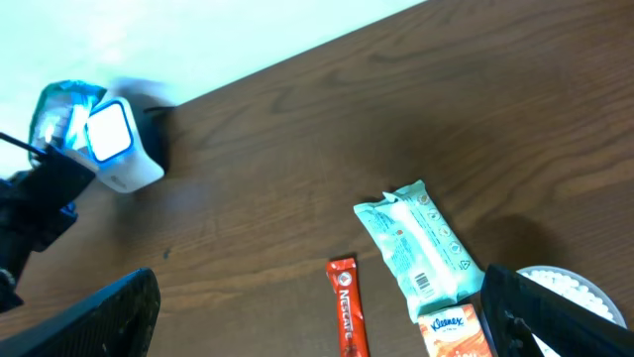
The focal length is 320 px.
The distance from the fingertips to the pale green packet at pixel 437,272 is 10.4in.
The sideways correction needed to align the end effector with the red stick packet at pixel 340,268 is 1.1in to the right.
